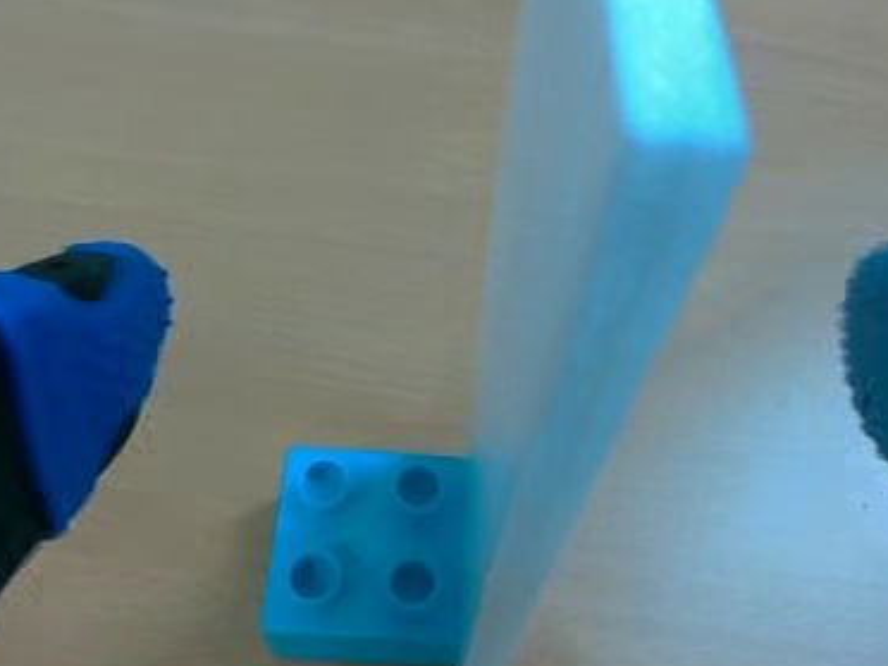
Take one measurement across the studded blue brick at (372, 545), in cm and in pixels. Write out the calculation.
Physical span ≈ 3.4 cm
Edges: (365, 662), (379, 452)
Span in pixels = √((379 − 365)² + (662 − 452)²) = 210 px
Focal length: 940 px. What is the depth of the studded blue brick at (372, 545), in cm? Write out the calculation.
Depth = focal length × physical span ÷ span in pixels = 940 × 3.4 ÷ 210 = 15.2 cm
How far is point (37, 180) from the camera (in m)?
0.214
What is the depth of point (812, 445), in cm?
18.7
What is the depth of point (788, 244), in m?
0.213
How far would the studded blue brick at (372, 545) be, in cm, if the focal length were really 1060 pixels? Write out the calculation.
Depth = focal length × physical span ÷ span in pixels = 1060 × 3.4 ÷ 210 = 17.2 cm
